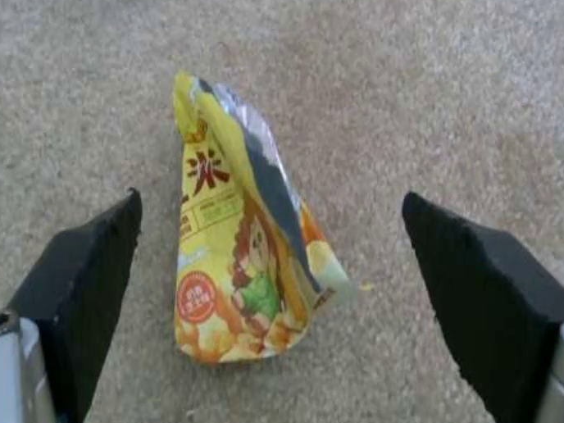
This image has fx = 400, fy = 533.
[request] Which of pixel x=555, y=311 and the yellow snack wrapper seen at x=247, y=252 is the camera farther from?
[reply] the yellow snack wrapper seen at x=247, y=252
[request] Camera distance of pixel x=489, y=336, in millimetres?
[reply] 100 millimetres
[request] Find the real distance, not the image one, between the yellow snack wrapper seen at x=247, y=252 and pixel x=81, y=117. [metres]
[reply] 0.106 metres
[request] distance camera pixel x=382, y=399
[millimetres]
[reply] 166 millimetres
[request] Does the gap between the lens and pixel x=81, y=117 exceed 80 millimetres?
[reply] yep
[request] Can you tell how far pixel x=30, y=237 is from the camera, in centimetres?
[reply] 16.6 centimetres
